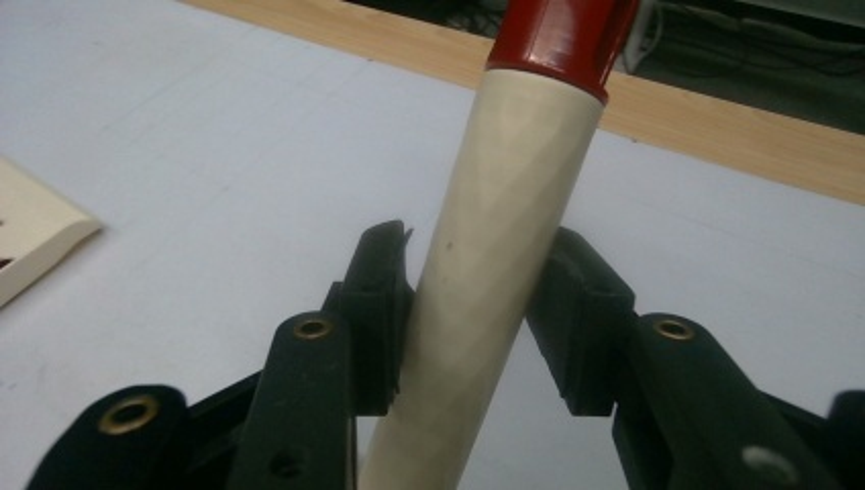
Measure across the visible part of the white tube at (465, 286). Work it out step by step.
Real size ≈ 2.1 cm
Endpoints: (424, 273), (524, 306)
Apparent size = sqrt((524 - 424)^2 + (306 - 273)^2) = 105 px
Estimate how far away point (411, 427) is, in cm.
9.2
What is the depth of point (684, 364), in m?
0.062
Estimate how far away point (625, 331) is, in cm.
7.3
